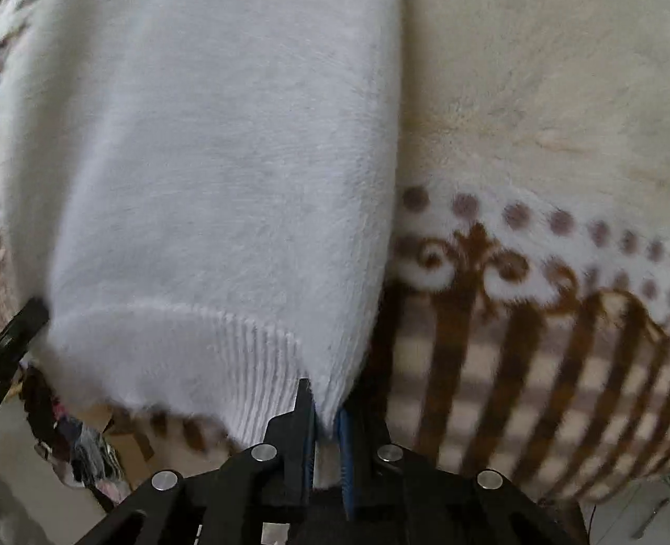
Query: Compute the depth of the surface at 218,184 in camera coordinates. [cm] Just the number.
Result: 10
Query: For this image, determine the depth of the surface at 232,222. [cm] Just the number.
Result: 10
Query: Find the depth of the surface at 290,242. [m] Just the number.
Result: 0.09
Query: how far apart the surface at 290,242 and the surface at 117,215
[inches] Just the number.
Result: 3
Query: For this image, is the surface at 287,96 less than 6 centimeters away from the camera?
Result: no
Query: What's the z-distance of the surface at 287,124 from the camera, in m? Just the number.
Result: 0.09
